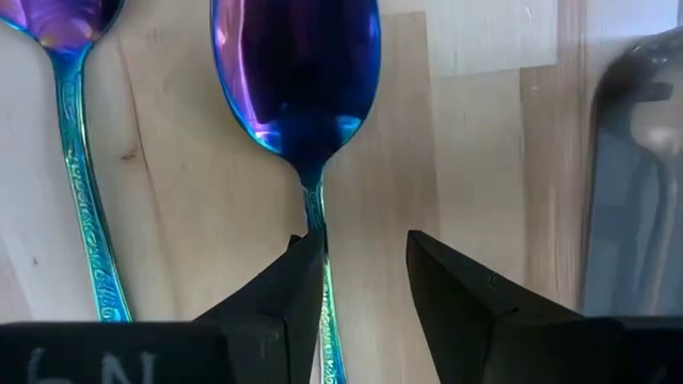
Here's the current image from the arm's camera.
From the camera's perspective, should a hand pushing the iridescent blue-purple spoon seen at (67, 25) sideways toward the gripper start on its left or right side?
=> left
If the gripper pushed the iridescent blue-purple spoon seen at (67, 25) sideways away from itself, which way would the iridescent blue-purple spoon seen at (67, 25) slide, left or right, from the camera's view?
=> left
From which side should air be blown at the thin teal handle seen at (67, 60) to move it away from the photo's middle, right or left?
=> right
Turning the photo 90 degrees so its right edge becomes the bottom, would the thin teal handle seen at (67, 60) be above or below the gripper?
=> above
